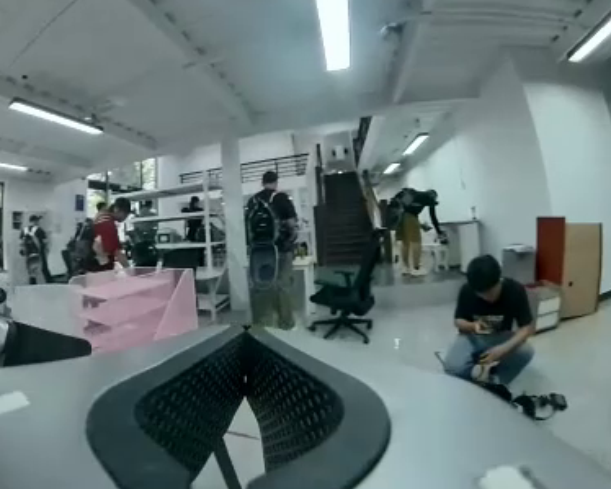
### From where the camera is, is the surface at 379,295 the more distant one compared to the surface at 327,15?
Yes.

### From where the camera is, is the surface at 392,255 the more distant one compared to the surface at 365,303?
Yes.

### From where the camera is, is the surface at 108,79 the more distant one compared to the surface at 178,138?
No.

### What's the as-the-crow-flies distance from the surface at 365,303 to the surface at 53,192 in m? Leave out the unit.
6.3

